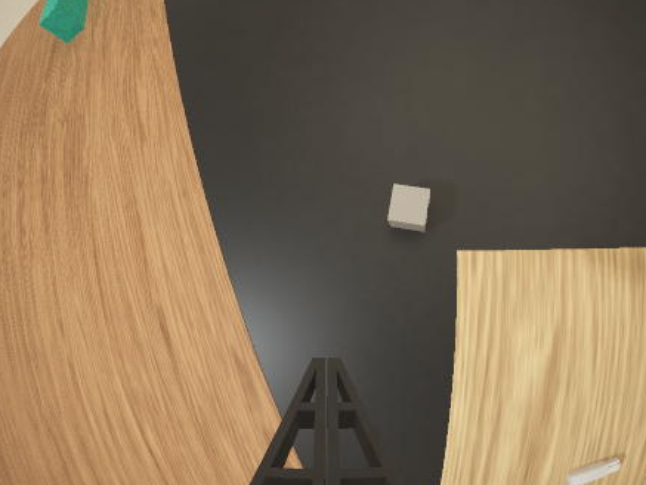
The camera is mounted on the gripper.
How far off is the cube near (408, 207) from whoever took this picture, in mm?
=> Looks like 258 millimetres.
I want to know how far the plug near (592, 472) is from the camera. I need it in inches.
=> Roughly 7.6 inches from the viewpoint.
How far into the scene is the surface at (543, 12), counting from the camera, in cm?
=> Depth: 26.9 centimetres.
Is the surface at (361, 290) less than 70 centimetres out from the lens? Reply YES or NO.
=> YES
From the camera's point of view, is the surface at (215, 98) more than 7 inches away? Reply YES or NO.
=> YES
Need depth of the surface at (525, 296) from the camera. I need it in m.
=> I'd say 0.249 metres.
